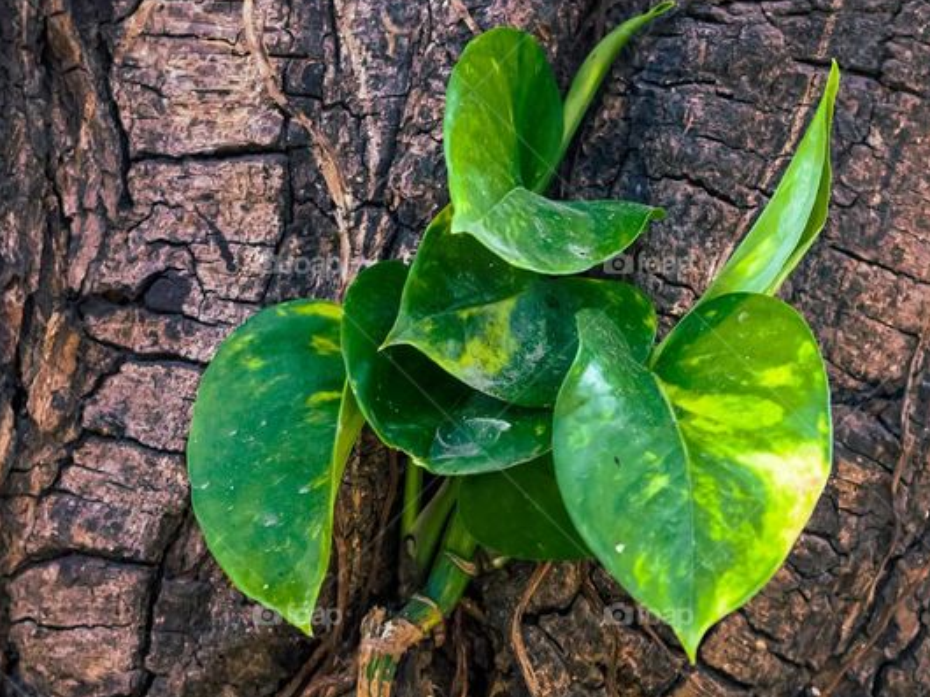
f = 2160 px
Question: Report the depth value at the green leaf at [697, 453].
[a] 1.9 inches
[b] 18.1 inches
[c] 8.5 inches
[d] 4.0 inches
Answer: [b] 18.1 inches

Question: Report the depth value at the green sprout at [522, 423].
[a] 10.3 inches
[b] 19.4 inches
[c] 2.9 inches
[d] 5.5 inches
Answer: [b] 19.4 inches

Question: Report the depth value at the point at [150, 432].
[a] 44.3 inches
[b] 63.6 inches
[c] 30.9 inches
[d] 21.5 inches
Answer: [d] 21.5 inches

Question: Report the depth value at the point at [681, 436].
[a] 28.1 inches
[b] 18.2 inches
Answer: [b] 18.2 inches

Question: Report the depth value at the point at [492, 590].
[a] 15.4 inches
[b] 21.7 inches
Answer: [b] 21.7 inches

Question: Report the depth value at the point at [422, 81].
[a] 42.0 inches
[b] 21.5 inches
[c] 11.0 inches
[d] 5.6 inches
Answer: [b] 21.5 inches

